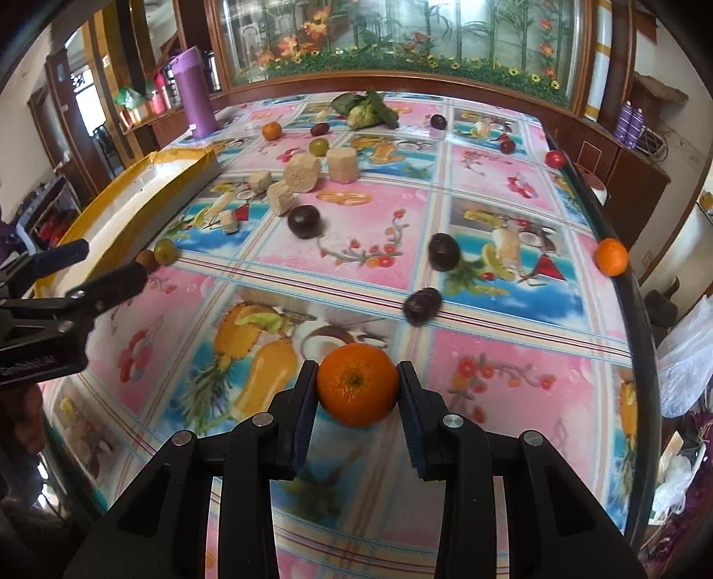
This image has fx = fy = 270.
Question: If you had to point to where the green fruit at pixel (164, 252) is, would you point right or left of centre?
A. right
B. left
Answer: B

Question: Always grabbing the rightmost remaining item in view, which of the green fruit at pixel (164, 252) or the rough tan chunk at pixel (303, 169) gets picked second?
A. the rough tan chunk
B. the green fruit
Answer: B

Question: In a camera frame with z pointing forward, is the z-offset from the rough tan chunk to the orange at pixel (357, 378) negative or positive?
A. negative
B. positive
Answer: A

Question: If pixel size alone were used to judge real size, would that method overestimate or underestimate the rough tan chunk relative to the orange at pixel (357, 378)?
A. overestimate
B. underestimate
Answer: B

